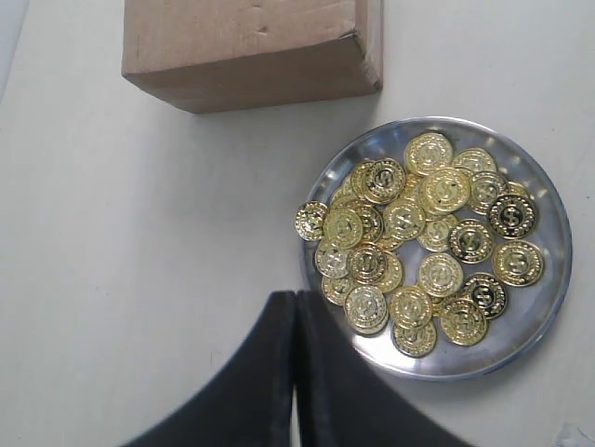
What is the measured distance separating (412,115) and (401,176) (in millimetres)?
54

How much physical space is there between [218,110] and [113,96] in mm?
145

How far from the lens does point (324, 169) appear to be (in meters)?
0.392

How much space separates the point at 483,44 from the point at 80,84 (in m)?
0.432

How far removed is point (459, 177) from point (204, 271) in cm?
24.7

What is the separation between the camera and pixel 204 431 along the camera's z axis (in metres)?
0.060

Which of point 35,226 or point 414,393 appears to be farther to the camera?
point 35,226

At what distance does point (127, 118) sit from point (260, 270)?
0.754ft

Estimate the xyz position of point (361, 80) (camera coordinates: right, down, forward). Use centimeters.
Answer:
(5.2, -9.7, 36.5)

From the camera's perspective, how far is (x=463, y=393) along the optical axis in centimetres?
34.6

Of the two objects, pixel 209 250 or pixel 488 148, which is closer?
pixel 488 148

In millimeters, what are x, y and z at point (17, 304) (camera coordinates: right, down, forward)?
(-320, 116, 532)

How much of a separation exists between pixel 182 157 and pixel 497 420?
0.357m

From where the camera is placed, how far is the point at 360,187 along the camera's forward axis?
1.264 feet

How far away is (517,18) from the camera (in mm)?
362

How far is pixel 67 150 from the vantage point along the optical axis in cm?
53.0

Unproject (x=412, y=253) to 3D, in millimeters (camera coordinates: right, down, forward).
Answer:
(94, 41, 371)

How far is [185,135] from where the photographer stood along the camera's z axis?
469 millimetres

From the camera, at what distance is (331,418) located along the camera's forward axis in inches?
2.55

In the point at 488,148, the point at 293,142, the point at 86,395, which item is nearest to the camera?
the point at 488,148

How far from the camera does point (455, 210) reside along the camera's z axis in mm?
361

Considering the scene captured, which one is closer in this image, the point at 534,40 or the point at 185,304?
the point at 534,40

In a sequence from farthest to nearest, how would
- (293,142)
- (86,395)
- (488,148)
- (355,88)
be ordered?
(86,395), (293,142), (355,88), (488,148)
